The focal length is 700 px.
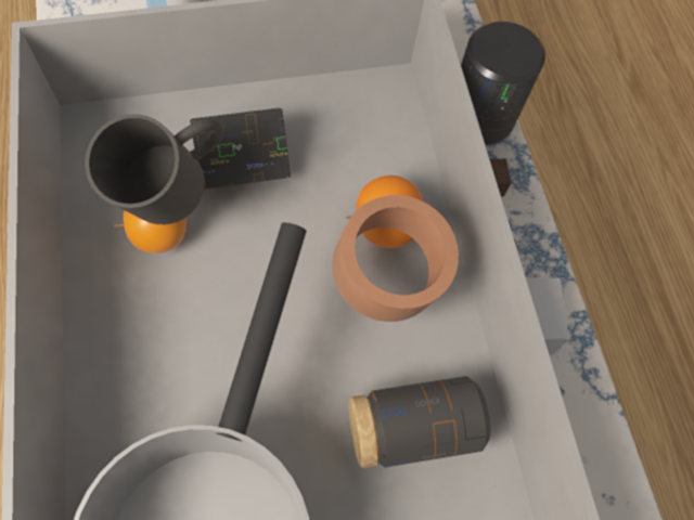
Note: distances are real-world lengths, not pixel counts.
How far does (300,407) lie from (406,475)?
107 millimetres

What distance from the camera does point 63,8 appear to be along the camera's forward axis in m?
0.793

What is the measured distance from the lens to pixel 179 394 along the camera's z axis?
61.6 cm

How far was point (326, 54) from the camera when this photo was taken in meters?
0.743

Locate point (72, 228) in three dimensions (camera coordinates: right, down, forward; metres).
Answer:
(-0.272, -0.032, 0.677)

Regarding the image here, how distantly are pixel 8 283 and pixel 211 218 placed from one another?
8.48 inches

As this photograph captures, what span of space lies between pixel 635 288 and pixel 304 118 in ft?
3.473

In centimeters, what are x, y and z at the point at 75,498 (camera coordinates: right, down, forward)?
(-22.8, 20.1, 57.5)

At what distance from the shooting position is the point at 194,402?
0.614 metres

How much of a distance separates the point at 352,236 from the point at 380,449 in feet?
0.563

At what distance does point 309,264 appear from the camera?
67.5 centimetres

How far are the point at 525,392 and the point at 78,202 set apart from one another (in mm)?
462

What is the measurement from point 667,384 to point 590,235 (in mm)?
352

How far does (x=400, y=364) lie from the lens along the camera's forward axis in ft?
2.100

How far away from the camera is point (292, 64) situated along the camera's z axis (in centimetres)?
74.7

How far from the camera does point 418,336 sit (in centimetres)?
65.2

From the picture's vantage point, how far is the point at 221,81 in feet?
2.462

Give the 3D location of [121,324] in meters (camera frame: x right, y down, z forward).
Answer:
(-0.210, 0.060, 0.640)
